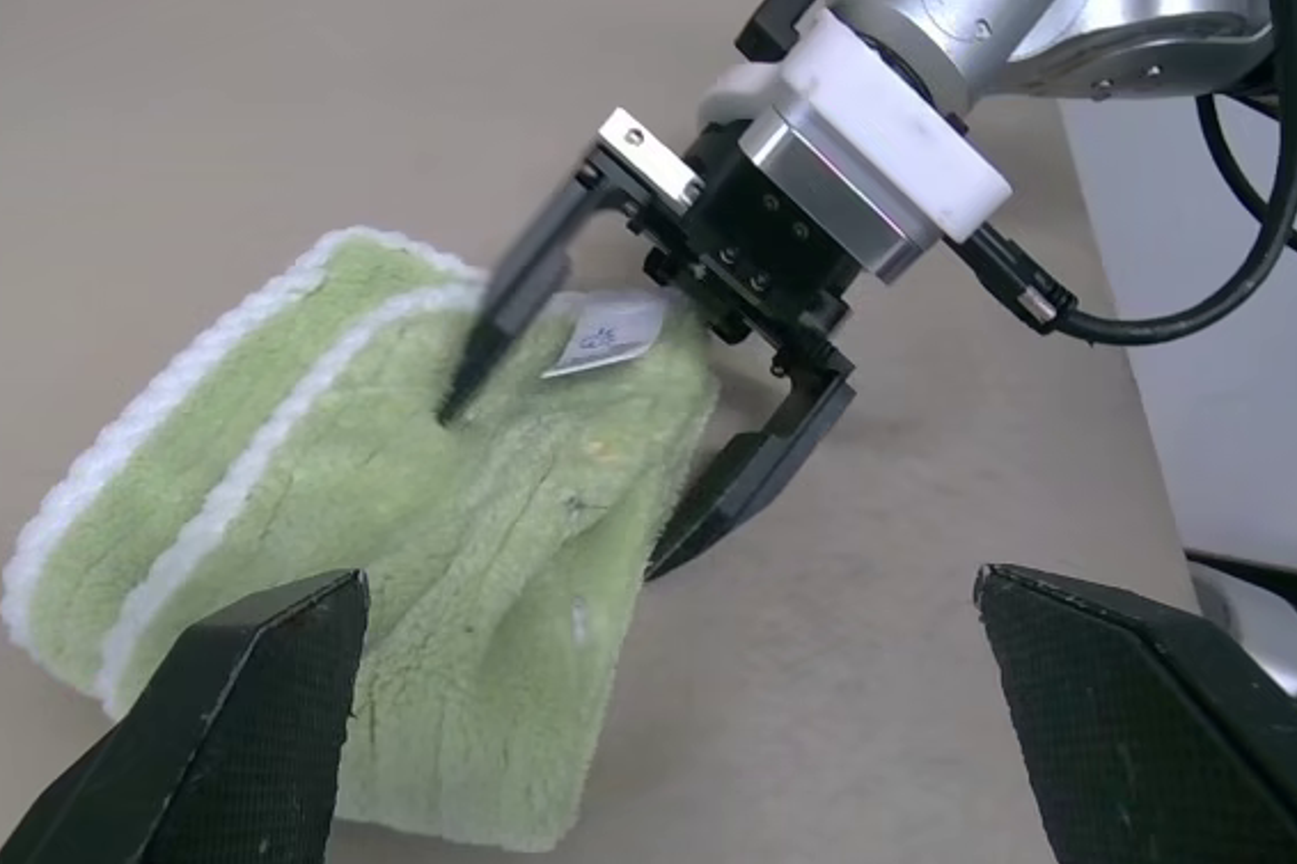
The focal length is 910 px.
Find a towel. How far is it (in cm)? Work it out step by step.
Pixel: (285, 454)
Endpoints: (108, 426), (632, 600)
Apparent span = √((632 − 108)² + (600 − 426)²) = 552 px
Actual span ≈ 11.5 cm
Distance = focal length × actual span / apparent span = 910 × 11.5 / 552 = 19.0 cm
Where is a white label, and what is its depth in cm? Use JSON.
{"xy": [617, 328], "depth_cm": 22.7}
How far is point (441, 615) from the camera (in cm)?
17.3
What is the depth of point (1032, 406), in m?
0.276
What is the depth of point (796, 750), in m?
0.200
